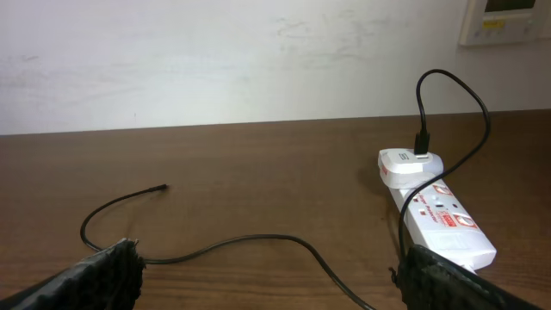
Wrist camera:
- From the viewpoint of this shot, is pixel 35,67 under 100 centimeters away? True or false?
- true
